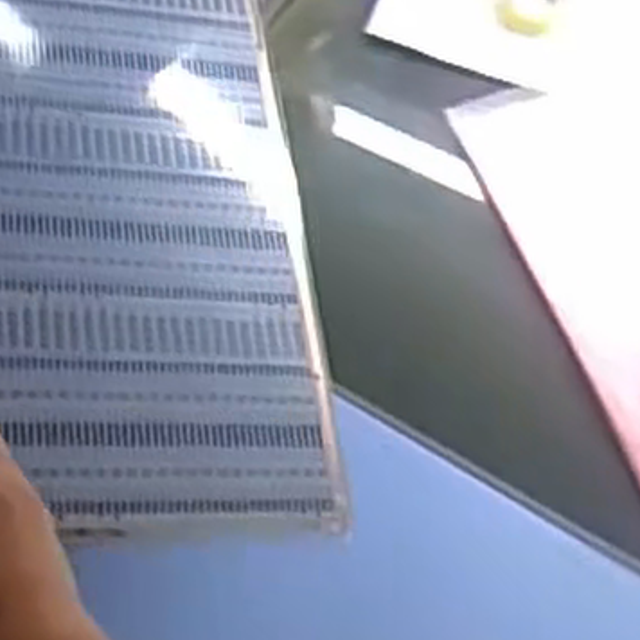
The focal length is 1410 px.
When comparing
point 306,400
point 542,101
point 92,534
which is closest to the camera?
point 92,534

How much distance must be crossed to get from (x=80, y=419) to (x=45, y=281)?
0.068 m

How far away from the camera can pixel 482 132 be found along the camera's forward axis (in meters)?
0.806

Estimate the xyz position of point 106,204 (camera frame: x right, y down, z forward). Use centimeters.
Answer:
(-9.9, -5.4, 65.4)

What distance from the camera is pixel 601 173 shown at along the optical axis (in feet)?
2.698

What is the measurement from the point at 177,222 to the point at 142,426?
0.361 feet

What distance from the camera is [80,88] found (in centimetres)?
68.9

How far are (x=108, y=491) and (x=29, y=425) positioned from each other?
0.043 m

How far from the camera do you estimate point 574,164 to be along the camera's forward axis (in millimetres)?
816

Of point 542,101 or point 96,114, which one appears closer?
point 96,114

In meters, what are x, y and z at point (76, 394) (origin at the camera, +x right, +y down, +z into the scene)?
(-0.103, 0.031, 0.599)

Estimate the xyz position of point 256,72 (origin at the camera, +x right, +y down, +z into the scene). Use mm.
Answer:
(-33, -129, 732)

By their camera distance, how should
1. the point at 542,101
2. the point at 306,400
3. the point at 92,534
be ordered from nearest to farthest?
the point at 92,534 → the point at 306,400 → the point at 542,101

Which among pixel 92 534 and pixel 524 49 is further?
pixel 524 49

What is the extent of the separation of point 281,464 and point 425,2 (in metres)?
0.344

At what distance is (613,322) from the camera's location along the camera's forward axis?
0.793 meters

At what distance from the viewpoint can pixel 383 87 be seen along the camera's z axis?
2.749 ft

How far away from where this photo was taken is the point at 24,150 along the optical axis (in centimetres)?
65.4

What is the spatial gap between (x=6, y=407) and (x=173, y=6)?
0.827 ft

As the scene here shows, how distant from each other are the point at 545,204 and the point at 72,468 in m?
0.345

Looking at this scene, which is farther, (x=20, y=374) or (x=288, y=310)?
(x=288, y=310)

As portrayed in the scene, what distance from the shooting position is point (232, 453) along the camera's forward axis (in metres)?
0.612

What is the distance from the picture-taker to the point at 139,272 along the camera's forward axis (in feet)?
2.110
